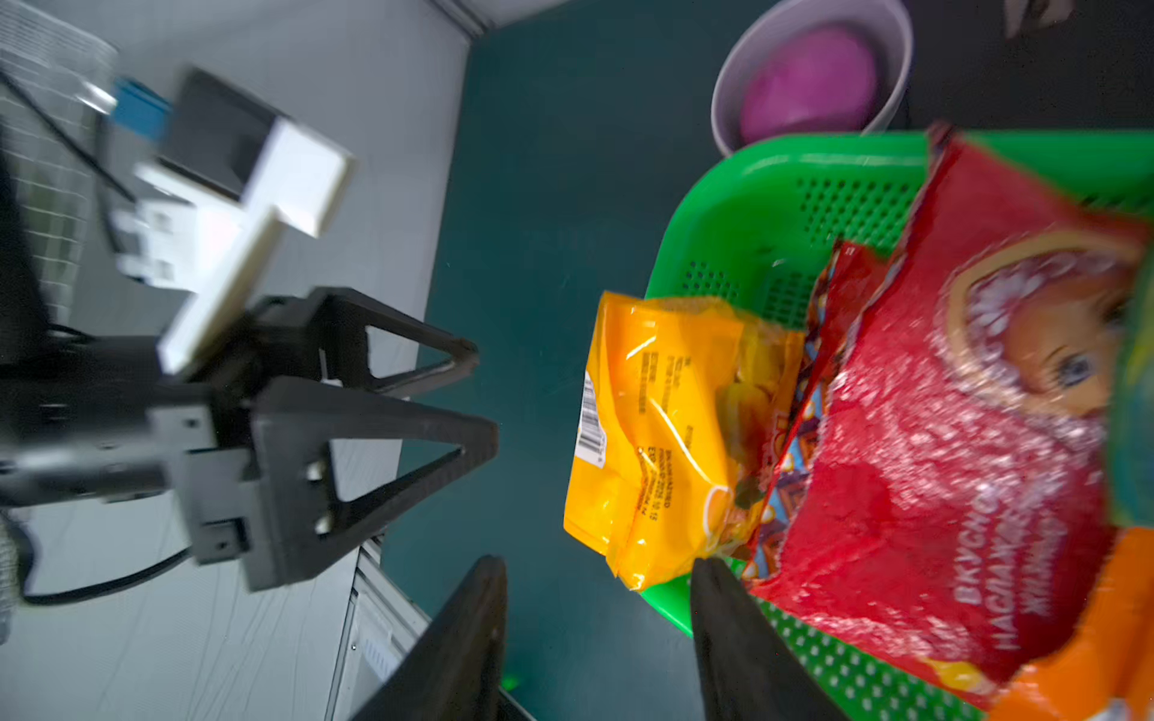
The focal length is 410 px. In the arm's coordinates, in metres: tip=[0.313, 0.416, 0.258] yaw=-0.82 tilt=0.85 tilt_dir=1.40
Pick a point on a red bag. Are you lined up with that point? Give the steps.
Red bag: pixel (947, 542)
Going straight down, the gripper lands at: (730, 508)
Error right in the image ≈ 0.080 m
Error up in the image ≈ -0.010 m
Image right, in the arm's axes = (cos(yaw), sin(yaw)) = (cos(-0.82), sin(-0.82)) = (0.682, -0.731)
Image up, in the arm's axes = (-sin(yaw), cos(yaw)) = (0.731, 0.682)
Move = error right · image right + error up · image up = 0.080 · (0.682, -0.731) + (-0.010) · (0.731, 0.682) = (0.047, -0.065) m
New position = tip + move = (0.313, 0.416) + (0.047, -0.065) = (0.360, 0.351) m
Length of the move = √(0.047² + (-0.065)²) = 0.080 m
Lined up (within 0.02 m)? 0.080 ≥ 0.02, so no
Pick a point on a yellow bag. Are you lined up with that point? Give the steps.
Yellow bag: pixel (691, 369)
Going straight down, the gripper lands at: (730, 508)
Error right in the image ≈ -0.009 m
Error up in the image ≈ 0.059 m
Image right, in the arm's axes = (cos(yaw), sin(yaw)) = (cos(-0.82), sin(-0.82)) = (0.682, -0.731)
Image up, in the arm's axes = (-sin(yaw), cos(yaw)) = (0.731, 0.682)
Move = error right · image right + error up · image up = -0.009 · (0.682, -0.731) + 0.059 · (0.731, 0.682) = (0.037, 0.047) m
New position = tip + move = (0.313, 0.416) + (0.037, 0.047) = (0.350, 0.463) m
Length of the move = √(0.037² + 0.047²) = 0.060 m
Lined up (within 0.02 m)? 0.060 ≥ 0.02, so no
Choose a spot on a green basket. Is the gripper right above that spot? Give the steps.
Green basket: pixel (803, 191)
Going straight down, the gripper lands at: (730, 508)
Error right in the image ≈ 0.037 m
Error up in the image ≈ 0.163 m
Image right, in the arm's axes = (cos(yaw), sin(yaw)) = (cos(-0.82), sin(-0.82)) = (0.682, -0.731)
Image up, in the arm's axes = (-sin(yaw), cos(yaw)) = (0.731, 0.682)
Move = error right · image right + error up · image up = 0.037 · (0.682, -0.731) + 0.163 · (0.731, 0.682) = (0.144, 0.084) m
New position = tip + move = (0.313, 0.416) + (0.144, 0.084) = (0.457, 0.500) m
Length of the move = √(0.144² + 0.084²) = 0.167 m
Lined up (within 0.02 m)? 0.167 ≥ 0.02, so no
